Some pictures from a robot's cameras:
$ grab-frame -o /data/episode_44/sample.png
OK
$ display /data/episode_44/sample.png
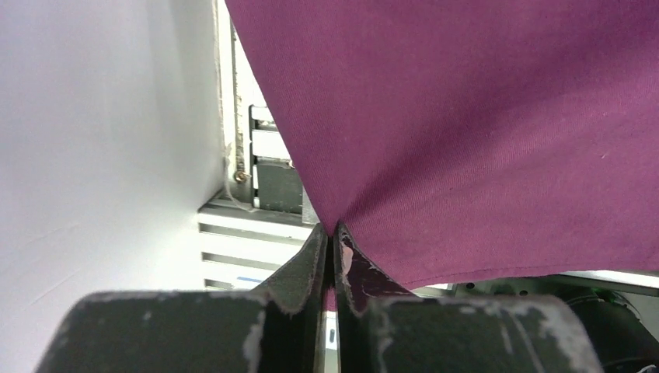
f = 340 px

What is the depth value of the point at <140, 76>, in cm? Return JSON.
{"estimate_cm": 20.2}

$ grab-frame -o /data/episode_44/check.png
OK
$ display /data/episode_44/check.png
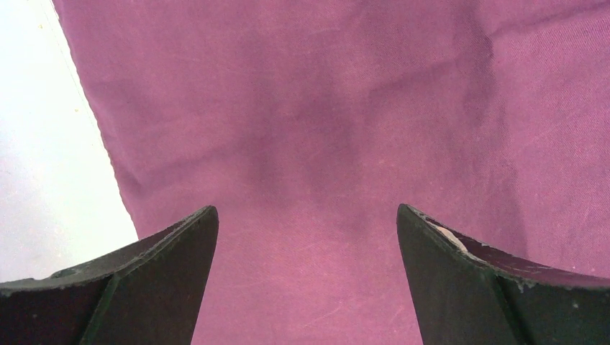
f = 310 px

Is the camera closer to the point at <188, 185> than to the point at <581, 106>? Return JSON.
{"estimate": false}

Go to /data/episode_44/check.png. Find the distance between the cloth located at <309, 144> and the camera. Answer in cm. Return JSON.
{"estimate_cm": 20.7}

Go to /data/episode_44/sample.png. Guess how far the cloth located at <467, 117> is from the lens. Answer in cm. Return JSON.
{"estimate_cm": 19.8}

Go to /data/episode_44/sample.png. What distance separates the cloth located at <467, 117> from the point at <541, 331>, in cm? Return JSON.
{"estimate_cm": 18.5}

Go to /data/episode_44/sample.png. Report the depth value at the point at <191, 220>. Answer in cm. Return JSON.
{"estimate_cm": 28.4}

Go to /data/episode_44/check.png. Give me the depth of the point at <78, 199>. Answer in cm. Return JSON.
{"estimate_cm": 26.2}

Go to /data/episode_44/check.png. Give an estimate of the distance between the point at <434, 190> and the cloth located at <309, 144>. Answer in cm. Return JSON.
{"estimate_cm": 8.6}

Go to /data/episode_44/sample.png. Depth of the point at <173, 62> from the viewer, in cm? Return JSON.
{"estimate_cm": 22.8}

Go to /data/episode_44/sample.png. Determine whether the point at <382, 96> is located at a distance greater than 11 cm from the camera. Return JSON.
{"estimate": true}

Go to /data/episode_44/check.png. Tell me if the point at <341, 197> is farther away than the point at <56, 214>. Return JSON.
{"estimate": false}

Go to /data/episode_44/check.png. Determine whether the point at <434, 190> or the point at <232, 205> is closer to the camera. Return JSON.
{"estimate": "point at <434, 190>"}

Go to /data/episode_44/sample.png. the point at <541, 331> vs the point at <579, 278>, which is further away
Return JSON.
{"estimate": "point at <579, 278>"}

